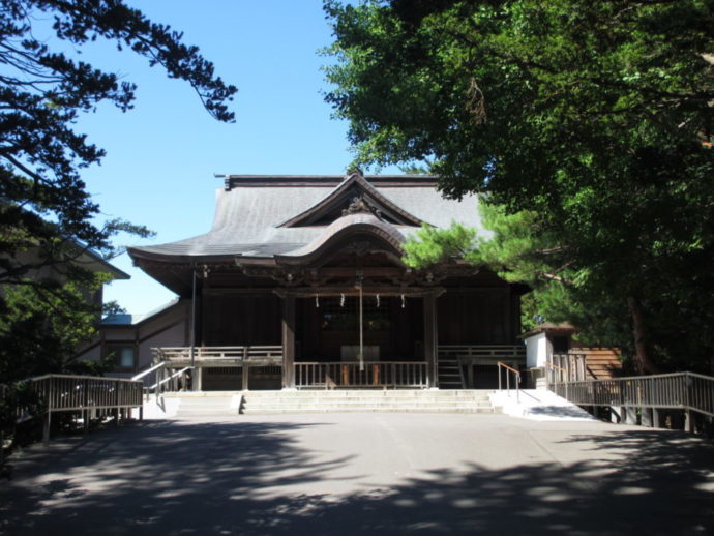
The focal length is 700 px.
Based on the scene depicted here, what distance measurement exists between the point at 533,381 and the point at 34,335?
16.0 metres

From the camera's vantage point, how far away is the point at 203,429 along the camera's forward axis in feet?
36.2

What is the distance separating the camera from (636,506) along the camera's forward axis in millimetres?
5762

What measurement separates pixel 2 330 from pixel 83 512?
9.71 ft

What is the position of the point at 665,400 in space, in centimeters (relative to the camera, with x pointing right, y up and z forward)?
(502, -216, 1138)

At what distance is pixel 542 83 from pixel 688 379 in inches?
249

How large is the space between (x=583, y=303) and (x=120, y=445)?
8.24m

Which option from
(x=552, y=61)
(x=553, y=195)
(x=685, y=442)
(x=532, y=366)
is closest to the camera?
(x=552, y=61)

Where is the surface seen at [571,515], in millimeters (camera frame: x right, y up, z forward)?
(1691, -1952, 5520)

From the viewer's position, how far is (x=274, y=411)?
15.5 m

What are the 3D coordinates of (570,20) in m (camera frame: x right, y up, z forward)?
(1.72, 2.00, 5.65)

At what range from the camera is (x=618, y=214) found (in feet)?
22.1

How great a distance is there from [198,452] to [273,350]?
1186 cm

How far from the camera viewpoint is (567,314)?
14.3 metres

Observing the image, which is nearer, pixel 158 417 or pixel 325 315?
pixel 158 417

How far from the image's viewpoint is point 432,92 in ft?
23.0

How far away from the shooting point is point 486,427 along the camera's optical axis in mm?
10711

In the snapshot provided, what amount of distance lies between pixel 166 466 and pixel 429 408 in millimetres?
8985

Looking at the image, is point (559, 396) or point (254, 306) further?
point (254, 306)

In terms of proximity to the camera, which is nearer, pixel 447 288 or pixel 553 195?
pixel 553 195

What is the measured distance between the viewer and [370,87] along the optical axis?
8828mm

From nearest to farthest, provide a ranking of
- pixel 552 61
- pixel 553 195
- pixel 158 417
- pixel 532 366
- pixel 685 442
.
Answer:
pixel 552 61 < pixel 553 195 < pixel 685 442 < pixel 158 417 < pixel 532 366

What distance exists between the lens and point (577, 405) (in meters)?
15.9
